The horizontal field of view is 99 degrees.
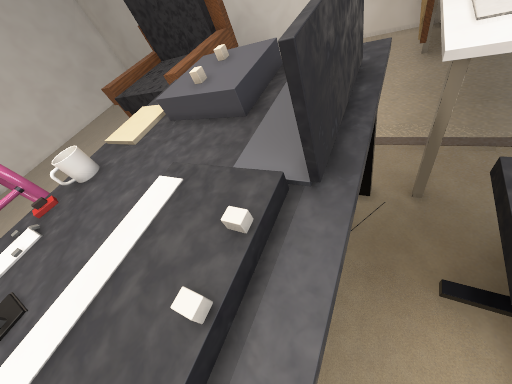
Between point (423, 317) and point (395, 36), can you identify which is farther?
point (395, 36)

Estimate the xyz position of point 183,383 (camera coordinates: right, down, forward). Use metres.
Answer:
(-0.080, 0.210, 0.240)

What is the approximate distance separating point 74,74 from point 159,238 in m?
4.810

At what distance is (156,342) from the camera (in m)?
0.278

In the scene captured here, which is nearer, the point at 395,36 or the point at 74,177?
the point at 74,177

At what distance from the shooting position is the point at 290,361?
26.1cm

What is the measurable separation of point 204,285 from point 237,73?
612 mm

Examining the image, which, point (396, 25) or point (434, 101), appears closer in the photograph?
point (434, 101)

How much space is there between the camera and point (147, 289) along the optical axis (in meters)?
0.333

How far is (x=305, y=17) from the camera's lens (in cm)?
25.5

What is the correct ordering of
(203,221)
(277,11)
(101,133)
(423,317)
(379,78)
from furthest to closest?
(101,133), (277,11), (423,317), (379,78), (203,221)

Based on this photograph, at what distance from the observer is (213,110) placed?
0.704 m

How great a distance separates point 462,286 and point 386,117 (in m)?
1.170

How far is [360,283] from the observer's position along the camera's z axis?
0.927 metres

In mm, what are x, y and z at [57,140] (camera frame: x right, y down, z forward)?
(-3253, -844, 3586)

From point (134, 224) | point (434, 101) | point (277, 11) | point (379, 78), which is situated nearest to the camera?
point (134, 224)

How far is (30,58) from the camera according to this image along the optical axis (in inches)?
126.41

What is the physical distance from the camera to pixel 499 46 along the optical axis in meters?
0.533

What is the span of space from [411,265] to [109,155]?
128.2 cm

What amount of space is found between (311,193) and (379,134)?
1.317m

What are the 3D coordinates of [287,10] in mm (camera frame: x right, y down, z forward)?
(360, -2074, 2500)

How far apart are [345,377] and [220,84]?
1.062 metres

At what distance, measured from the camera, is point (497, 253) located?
838mm
